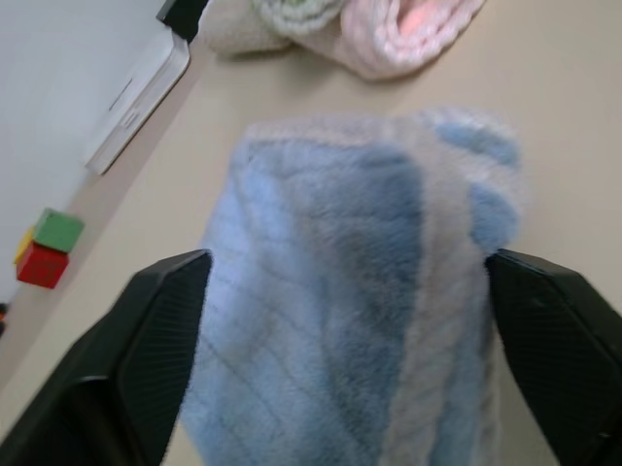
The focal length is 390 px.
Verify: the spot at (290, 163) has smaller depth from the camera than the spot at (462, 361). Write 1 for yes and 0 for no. 0
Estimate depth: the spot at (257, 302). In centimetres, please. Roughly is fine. 13 cm.
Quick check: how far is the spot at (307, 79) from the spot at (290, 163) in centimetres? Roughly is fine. 15 cm.
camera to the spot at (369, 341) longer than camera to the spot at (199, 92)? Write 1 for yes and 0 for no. 0
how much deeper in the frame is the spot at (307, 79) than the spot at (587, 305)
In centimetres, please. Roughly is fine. 18 cm.
